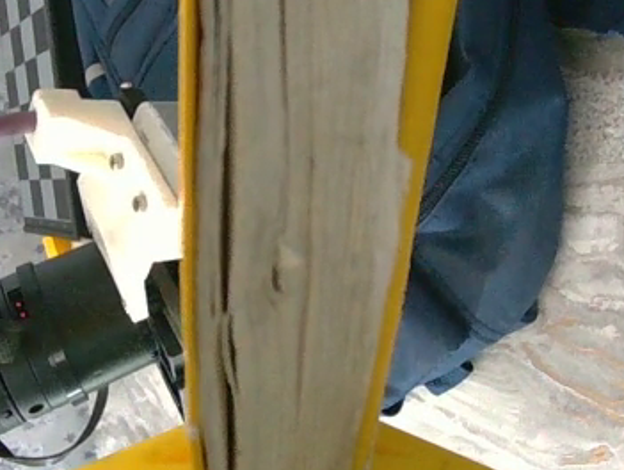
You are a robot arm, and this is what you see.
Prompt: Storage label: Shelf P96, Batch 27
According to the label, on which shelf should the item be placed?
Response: Shelf P96

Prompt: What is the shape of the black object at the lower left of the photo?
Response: It is roughly cylindrical.

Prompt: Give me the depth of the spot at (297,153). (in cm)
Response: 5.2 cm

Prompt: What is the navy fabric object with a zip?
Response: It is a bag.

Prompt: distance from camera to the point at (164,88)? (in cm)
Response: 40.4 cm

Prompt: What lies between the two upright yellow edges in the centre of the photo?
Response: A greyish-beige, streaked surface

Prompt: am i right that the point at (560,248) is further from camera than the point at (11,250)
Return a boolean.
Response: false

